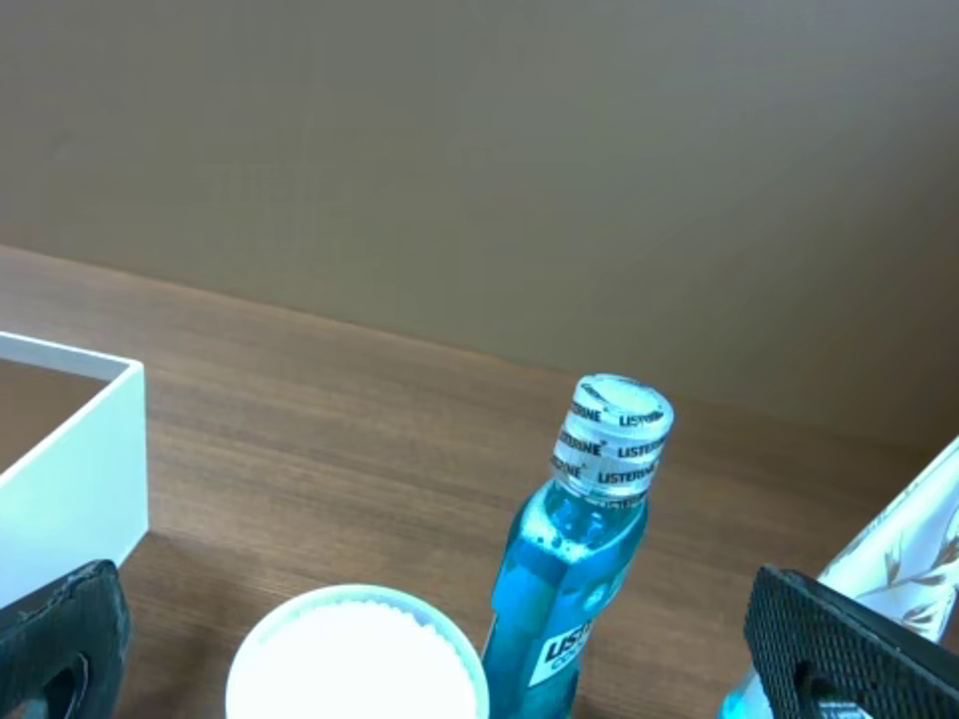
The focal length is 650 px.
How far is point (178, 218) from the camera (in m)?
0.616
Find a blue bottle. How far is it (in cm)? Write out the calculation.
Pixel: (576, 530)
Endpoints: (512, 528), (623, 574)
Span in the image = √((623 − 512)² + (574 − 528)²) = 120 px
True span ≈ 4.0 cm
Depth = focal length × true span ÷ span in the image = 650 × 4.0 ÷ 120 = 21.7 cm
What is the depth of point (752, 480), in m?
0.512
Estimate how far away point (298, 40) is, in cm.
53.6
